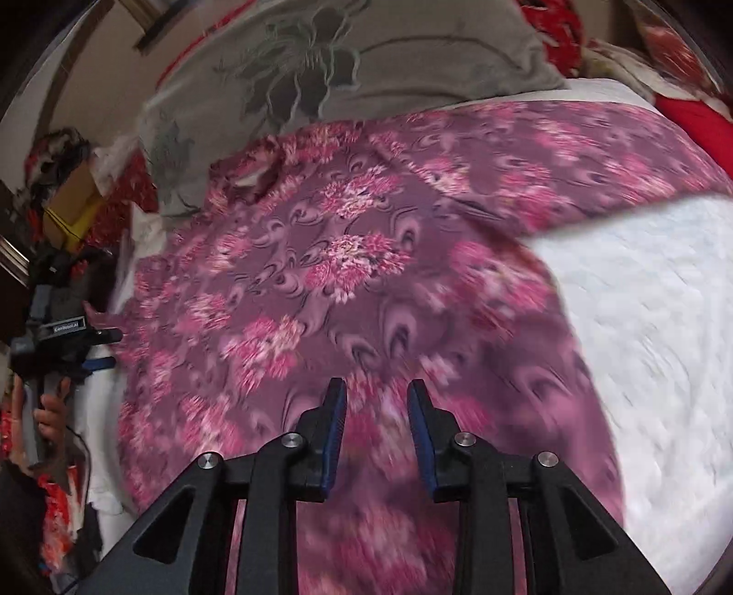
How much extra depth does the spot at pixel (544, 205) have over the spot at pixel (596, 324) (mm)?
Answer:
Approx. 28 mm
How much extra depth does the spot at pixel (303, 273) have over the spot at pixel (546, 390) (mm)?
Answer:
Approx. 89 mm
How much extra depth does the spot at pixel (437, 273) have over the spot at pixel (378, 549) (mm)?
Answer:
Approx. 48 mm
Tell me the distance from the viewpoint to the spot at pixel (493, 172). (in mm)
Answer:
Approx. 163 mm
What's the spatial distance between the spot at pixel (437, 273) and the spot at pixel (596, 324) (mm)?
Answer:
Approx. 91 mm
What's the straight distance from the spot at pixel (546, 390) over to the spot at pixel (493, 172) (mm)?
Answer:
Approx. 144 mm
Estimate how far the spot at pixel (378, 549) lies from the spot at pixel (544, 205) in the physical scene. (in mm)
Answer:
Approx. 208 mm
